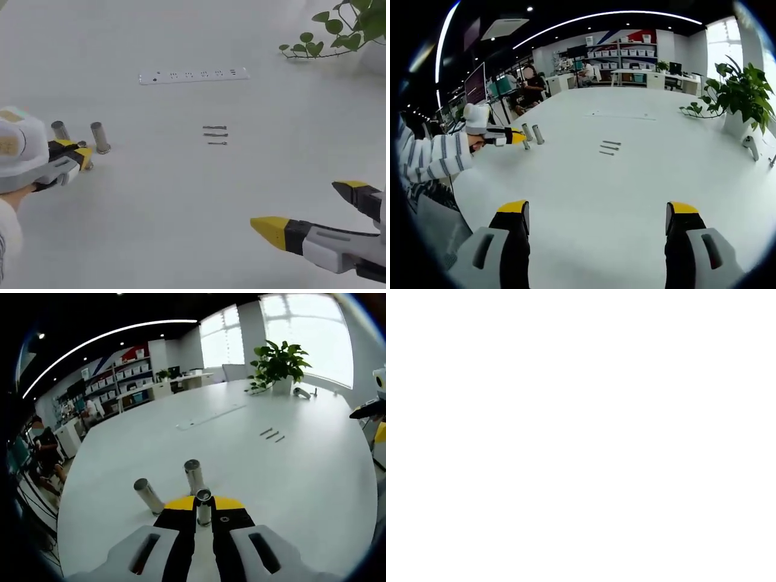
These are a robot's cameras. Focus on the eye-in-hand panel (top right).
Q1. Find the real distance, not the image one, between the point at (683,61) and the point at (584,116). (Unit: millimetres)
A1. Close to 5387 mm.

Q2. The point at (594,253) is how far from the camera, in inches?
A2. 5.6 in from the camera.

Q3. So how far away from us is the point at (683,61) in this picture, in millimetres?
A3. Estimated at 3078 mm.

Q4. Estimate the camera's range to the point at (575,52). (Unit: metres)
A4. Close to 2.992 m.

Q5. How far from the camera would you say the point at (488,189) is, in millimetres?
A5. 254 mm.

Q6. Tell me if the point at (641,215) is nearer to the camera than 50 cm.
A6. yes

